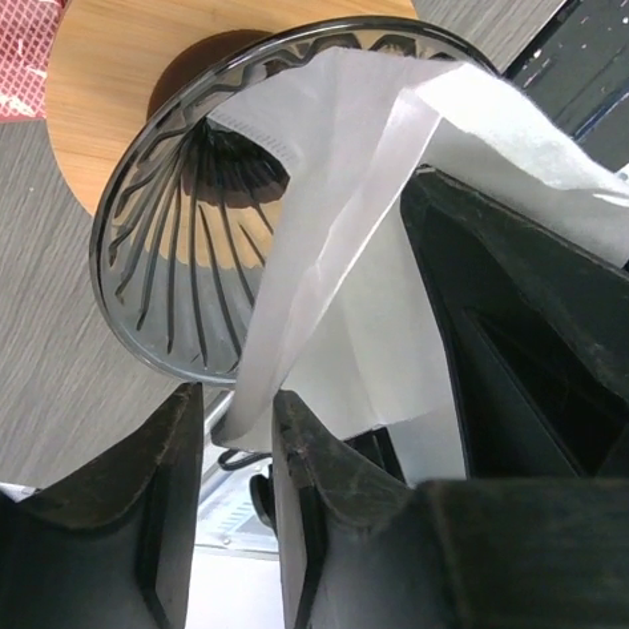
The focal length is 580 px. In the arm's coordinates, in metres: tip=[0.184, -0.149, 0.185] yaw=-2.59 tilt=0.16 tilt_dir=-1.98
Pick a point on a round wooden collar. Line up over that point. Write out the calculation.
Round wooden collar: at (121, 40)
Where the gripper would land: (209, 228)
Error right in the picture: about -0.021 m
Error up in the picture: about 0.062 m
Picture right, in the arm's axes = (cos(yaw), sin(yaw)) = (cos(-2.59), sin(-2.59)) = (-0.852, -0.524)
Picture up, in the arm's axes = (-sin(yaw), cos(yaw)) = (0.524, -0.852)
Move = error right * picture right + error up * picture up = -0.021 * (-0.852, -0.524) + 0.062 * (0.524, -0.852) = (0.050, -0.042) m
New position = tip + move = (0.184, -0.149) + (0.050, -0.042) = (0.234, -0.191) m
Distance to move = sqrt(0.050^2 + (-0.042)^2) = 0.065 m
Lined up before moving (within 0.02 m)? 0.065 >= 0.02, so no
